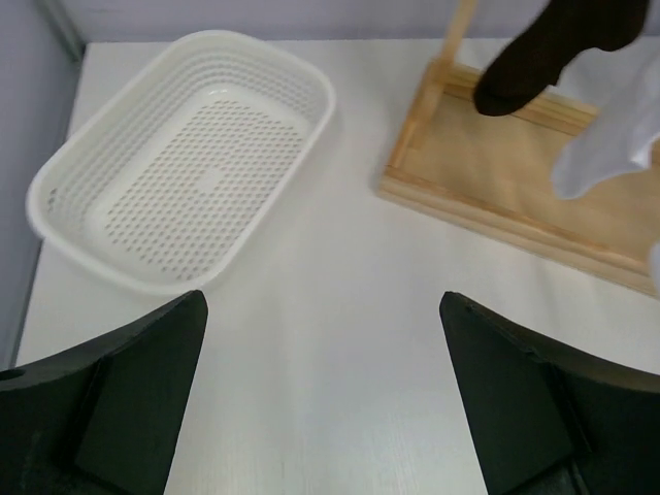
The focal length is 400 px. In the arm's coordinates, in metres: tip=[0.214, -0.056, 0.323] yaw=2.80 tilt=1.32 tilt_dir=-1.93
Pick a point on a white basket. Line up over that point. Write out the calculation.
White basket: at (155, 195)
Spot straight below the gripper: (310, 396)
Error right in the image ≈ -0.209 m
Error up in the image ≈ 0.244 m
Image right, in the arm's axes = (cos(yaw), sin(yaw)) = (cos(2.80), sin(2.80)) = (-0.942, 0.335)
Image up, in the arm's axes = (-sin(yaw), cos(yaw)) = (-0.335, -0.942)
Move = error right × image right + error up × image up = -0.209 × (-0.942, 0.335) + 0.244 × (-0.335, -0.942) = (0.115, -0.300) m
Goal = tip + move = (0.214, -0.056) + (0.115, -0.300) = (0.329, -0.356) m
Length of the move = √(0.115² + (-0.300)²) = 0.321 m
Lined up to begin with (within 0.02 m)? 0.321 ≥ 0.02, so no
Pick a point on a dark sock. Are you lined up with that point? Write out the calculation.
Dark sock: at (571, 26)
Spot straight below the gripper: (310, 396)
Error right in the image ≈ 0.237 m
Error up in the image ≈ 0.312 m
Image right, in the arm's axes = (cos(yaw), sin(yaw)) = (cos(2.80), sin(2.80)) = (-0.942, 0.335)
Image up, in the arm's axes = (-sin(yaw), cos(yaw)) = (-0.335, -0.942)
Move = error right × image right + error up × image up = 0.237 × (-0.942, 0.335) + 0.312 × (-0.335, -0.942) = (-0.328, -0.215) m
Goal = tip + move = (0.214, -0.056) + (-0.328, -0.215) = (-0.114, -0.271) m
Length of the move = √((-0.328)² + (-0.215)²) = 0.392 m
Lined up (within 0.02 m)? 0.392 ≥ 0.02, so no
